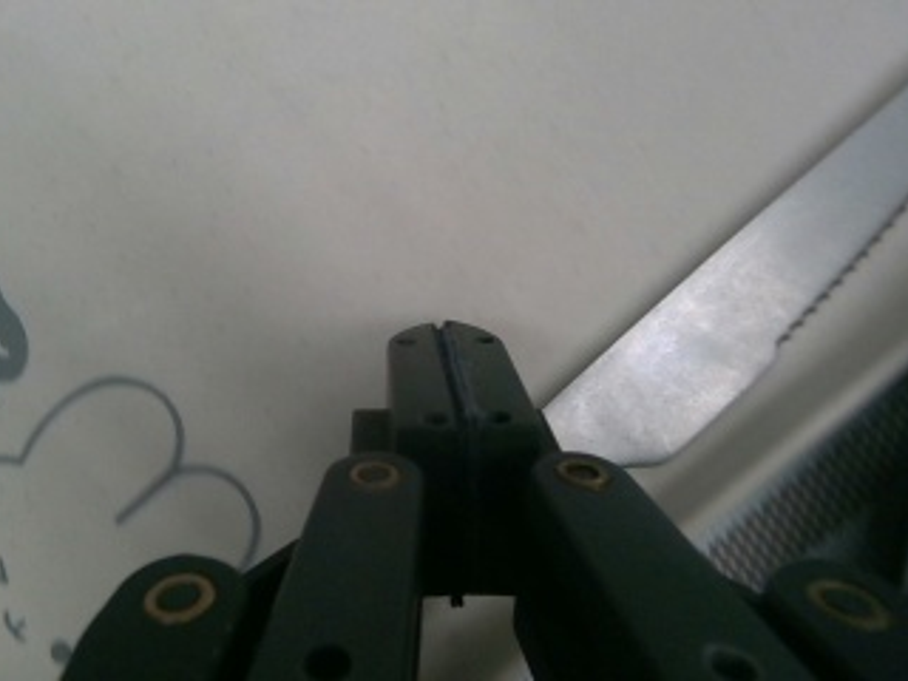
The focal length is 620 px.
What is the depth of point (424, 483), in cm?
6.9
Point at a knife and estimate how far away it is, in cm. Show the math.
Pixel: (693, 353)
Endpoints: (756, 217), (825, 293)
Size in the image = √((825 − 756)² + (293 − 217)²) = 103 px
Physical size ≈ 1.7 cm
Depth = focal length × physical size / size in the image = 620 × 1.7 / 103 = 10.2 cm
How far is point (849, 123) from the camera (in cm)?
10.5
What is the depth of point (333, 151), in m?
0.115
